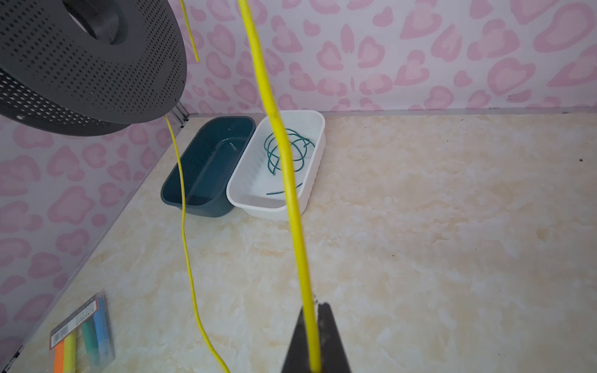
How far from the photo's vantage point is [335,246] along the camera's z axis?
422mm

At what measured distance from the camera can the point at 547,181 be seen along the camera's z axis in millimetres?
366

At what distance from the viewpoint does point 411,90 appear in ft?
1.709

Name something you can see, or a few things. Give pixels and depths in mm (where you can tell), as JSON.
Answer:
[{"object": "yellow cable", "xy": [295, 210]}, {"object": "white tray", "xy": [311, 172], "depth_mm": 461}]

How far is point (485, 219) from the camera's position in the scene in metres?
0.367

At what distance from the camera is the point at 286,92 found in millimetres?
641

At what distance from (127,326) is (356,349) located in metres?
0.414

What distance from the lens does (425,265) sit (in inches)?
14.19

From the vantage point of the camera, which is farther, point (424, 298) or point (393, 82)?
point (393, 82)

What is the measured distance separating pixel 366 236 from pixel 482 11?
40.6cm

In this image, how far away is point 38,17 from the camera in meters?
0.196

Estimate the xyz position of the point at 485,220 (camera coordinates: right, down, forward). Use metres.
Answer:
(0.300, 0.051, 0.365)

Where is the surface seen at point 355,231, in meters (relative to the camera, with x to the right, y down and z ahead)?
(0.103, 0.074, 0.424)

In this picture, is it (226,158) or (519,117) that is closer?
(519,117)

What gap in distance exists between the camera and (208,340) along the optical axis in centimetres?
39.9

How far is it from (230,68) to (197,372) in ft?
2.022

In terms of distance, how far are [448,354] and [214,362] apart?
0.336 metres

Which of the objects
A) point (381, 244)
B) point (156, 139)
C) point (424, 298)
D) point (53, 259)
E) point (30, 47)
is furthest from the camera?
point (156, 139)
